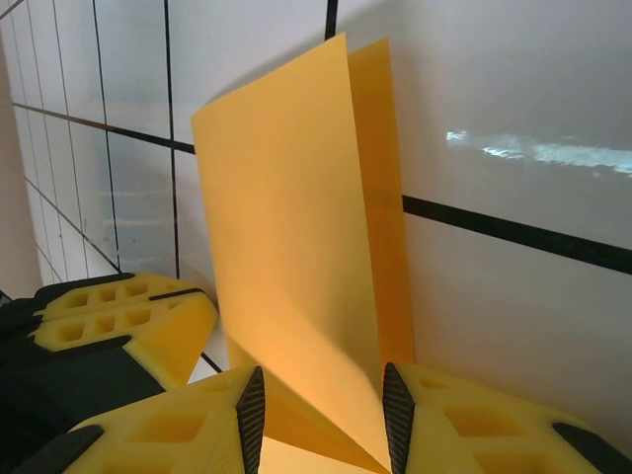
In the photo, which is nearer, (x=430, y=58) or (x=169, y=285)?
(x=430, y=58)

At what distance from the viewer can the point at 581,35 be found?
0.204 ft

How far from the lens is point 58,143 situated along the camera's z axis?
14.12 inches

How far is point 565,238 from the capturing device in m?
0.07

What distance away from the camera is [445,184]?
0.08 metres

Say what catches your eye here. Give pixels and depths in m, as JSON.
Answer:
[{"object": "sheet", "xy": [296, 227], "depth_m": 0.116}]

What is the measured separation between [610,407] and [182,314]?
13.8 cm

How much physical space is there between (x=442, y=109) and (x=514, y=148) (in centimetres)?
1.7

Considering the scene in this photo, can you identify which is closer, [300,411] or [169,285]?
[300,411]

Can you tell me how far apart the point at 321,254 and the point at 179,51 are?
0.370 feet

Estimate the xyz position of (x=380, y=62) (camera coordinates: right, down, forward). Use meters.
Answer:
(0.015, -0.042, 0.091)

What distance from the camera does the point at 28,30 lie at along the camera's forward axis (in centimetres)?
37.4

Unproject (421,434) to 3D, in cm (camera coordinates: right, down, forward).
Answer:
(1.8, 3.3, 6.5)

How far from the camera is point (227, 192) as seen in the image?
0.14 m

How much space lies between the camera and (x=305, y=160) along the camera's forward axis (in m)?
0.11

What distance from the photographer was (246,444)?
7.9cm

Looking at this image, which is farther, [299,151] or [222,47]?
[222,47]

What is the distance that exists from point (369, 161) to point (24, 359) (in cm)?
13.3
